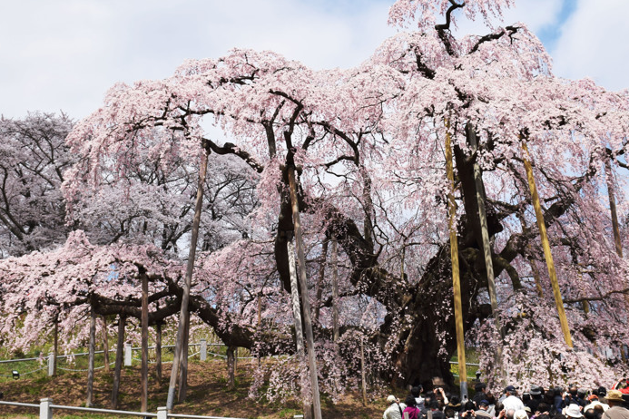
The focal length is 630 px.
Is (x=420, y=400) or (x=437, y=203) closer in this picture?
(x=420, y=400)

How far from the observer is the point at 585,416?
9082 millimetres

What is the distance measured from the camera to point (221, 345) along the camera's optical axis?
95.8 ft

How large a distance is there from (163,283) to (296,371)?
20.6ft

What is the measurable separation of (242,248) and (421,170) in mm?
6709

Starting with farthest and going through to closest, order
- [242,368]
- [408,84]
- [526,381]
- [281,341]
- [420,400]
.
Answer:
[242,368]
[281,341]
[408,84]
[526,381]
[420,400]

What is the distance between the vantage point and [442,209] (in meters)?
18.4

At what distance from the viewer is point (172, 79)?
19.5 m

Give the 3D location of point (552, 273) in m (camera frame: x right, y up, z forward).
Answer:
(5.54, -1.49, 14.45)

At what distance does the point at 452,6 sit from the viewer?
19321 mm

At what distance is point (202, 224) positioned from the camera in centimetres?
3383

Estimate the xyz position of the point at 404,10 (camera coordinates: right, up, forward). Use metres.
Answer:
(2.88, 6.39, 19.92)

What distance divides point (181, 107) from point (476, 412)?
12640mm

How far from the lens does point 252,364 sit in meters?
23.7

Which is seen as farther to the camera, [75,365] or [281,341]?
[75,365]

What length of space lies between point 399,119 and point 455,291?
15.5ft

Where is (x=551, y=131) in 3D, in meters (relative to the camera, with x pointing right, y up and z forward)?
(5.91, 1.94, 15.36)

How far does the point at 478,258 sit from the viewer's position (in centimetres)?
1762

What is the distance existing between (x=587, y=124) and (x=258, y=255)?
11470 mm

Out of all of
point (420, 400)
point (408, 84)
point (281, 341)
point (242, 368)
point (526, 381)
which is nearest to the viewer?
point (420, 400)

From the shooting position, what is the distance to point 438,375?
63.1ft

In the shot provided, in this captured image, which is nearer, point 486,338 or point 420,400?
point 420,400

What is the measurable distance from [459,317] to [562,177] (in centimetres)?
544
